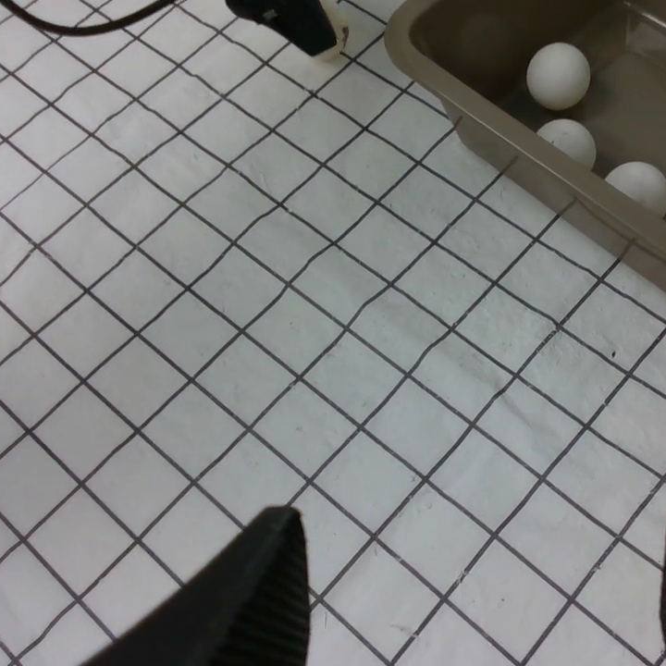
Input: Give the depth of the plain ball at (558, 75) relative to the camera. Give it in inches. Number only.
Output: 20.6
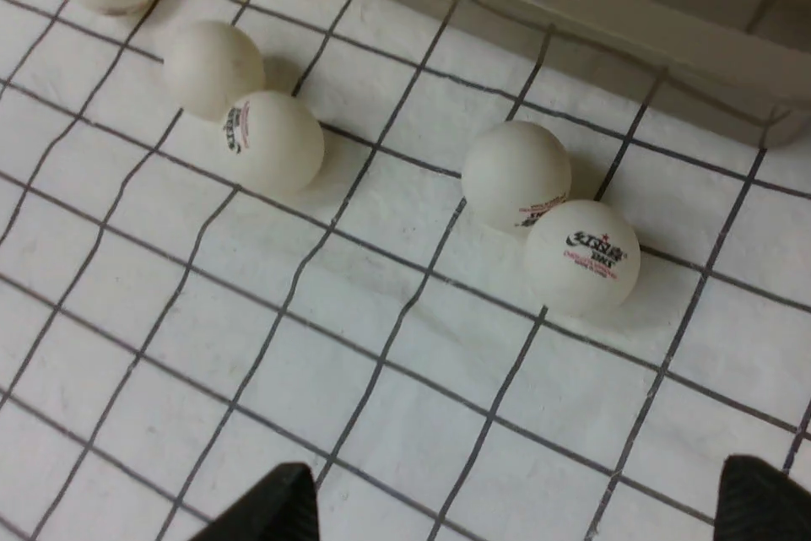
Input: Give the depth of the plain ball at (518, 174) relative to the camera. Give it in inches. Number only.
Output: 10.4
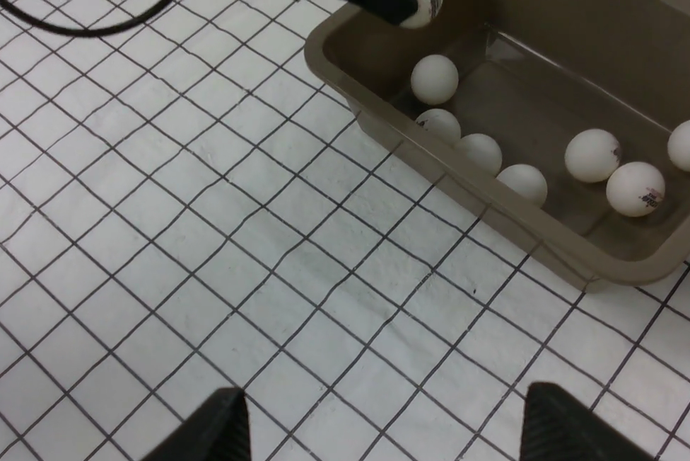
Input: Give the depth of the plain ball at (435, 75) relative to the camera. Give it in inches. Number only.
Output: 20.9
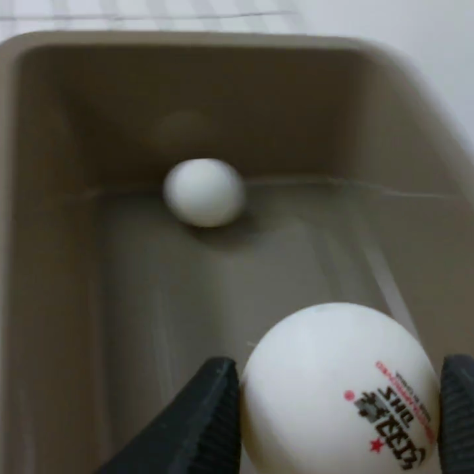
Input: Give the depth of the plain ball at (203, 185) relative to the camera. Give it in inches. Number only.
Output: 13.4
